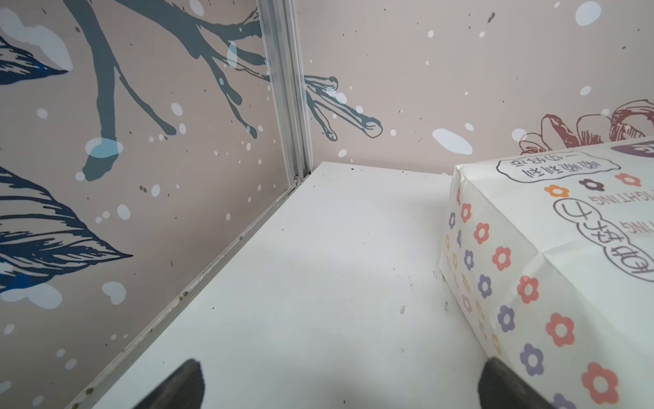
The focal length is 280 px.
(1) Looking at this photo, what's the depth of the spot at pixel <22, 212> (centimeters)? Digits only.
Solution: 22.8
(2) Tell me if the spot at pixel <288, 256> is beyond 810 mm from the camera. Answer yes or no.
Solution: no
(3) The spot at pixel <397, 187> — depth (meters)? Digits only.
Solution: 0.439
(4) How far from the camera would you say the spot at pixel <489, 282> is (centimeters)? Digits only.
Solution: 18.1
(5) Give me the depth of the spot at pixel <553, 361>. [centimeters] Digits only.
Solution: 12.9
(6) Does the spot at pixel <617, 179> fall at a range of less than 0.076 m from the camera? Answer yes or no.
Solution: no
